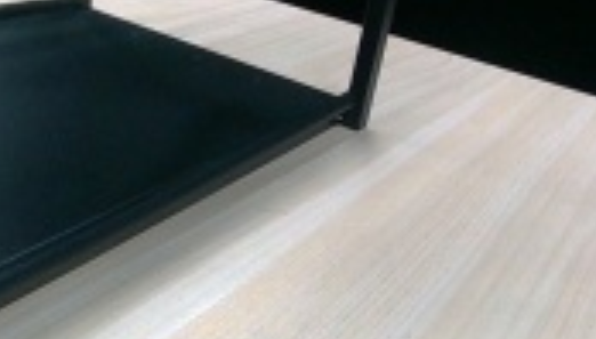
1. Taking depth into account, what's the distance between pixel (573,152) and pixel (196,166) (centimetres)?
21.5cm
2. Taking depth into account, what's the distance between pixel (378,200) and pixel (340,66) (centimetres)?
17.1cm
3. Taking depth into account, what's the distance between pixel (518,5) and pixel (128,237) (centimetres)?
98.5cm
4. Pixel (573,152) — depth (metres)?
0.406m
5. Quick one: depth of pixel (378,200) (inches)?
12.6in
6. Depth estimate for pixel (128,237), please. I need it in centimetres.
25.6cm
